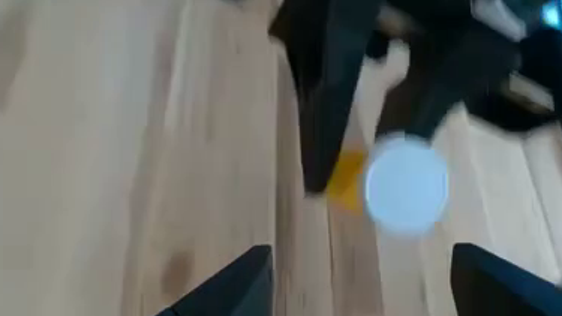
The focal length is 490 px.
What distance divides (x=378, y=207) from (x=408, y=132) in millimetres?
66

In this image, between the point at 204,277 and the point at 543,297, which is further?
the point at 204,277

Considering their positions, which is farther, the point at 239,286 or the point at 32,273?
the point at 32,273

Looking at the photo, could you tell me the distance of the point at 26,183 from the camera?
0.294 m

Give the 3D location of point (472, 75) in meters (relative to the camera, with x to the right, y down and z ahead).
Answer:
(0.076, -0.033, 0.187)

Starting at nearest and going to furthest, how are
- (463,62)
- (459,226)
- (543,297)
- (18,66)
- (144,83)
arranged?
(543,297)
(463,62)
(18,66)
(144,83)
(459,226)

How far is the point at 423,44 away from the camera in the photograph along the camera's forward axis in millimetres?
191

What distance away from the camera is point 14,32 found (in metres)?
0.346

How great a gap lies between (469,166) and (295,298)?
0.258m

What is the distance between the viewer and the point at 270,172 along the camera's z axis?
37.4cm

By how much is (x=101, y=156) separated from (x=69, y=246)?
64 millimetres

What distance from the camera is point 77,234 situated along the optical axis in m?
0.290

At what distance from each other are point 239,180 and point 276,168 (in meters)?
0.035

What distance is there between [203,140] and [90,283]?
0.425 feet

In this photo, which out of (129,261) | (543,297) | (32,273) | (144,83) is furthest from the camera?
(144,83)

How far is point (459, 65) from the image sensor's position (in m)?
0.184

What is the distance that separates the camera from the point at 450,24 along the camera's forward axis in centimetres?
18.6

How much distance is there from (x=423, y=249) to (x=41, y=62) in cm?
31.8

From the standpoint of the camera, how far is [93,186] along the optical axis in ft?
1.017

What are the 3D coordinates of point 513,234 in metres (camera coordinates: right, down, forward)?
(0.229, 0.075, 0.456)

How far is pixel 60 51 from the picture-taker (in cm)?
35.3

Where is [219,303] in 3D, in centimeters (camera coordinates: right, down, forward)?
(-0.9, 2.3, 7.6)

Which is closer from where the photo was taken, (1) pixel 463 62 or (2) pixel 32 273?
(1) pixel 463 62
